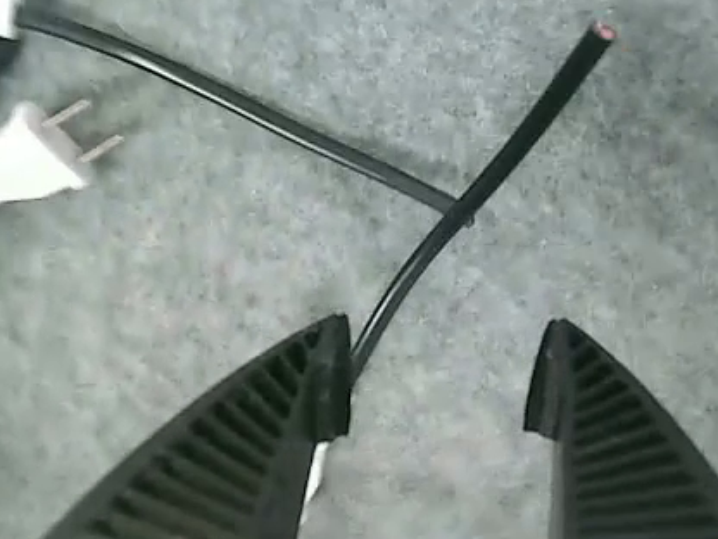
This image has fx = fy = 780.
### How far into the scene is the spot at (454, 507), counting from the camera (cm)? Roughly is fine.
It's roughly 23 cm from the lens.

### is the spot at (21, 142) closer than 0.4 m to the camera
yes

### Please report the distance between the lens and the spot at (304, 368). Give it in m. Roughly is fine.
The camera is 0.12 m from the spot at (304, 368).

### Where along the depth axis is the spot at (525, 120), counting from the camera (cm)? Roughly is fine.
It's 20 cm away.

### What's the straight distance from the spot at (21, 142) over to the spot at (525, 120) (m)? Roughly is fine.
~0.13 m

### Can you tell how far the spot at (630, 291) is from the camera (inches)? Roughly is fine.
Roughly 8 in from the viewpoint.

